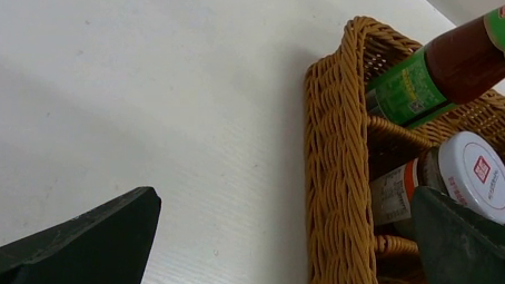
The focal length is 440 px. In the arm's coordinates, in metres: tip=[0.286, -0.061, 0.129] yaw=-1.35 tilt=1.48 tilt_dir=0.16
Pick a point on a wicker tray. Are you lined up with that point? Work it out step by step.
Wicker tray: at (363, 267)
Spot straight below the gripper: (158, 278)
Error right in the image ≈ 0.090 m
Error up in the image ≈ 0.007 m
Image right, in the arm's axes = (cos(yaw), sin(yaw)) = (cos(-1.35), sin(-1.35)) = (0.219, -0.976)
Image up, in the arm's axes = (-sin(yaw), cos(yaw)) = (0.976, 0.219)
Move = error right × image right + error up × image up = 0.090 × (0.219, -0.976) + 0.007 × (0.976, 0.219) = (0.027, -0.086) m
Goal = tip + move = (0.286, -0.061) + (0.027, -0.086) = (0.313, -0.147) m
Distance to move = √(0.027² + (-0.086)²) = 0.090 m
Lined up (within 0.02 m)? 0.090 ≥ 0.02, so no
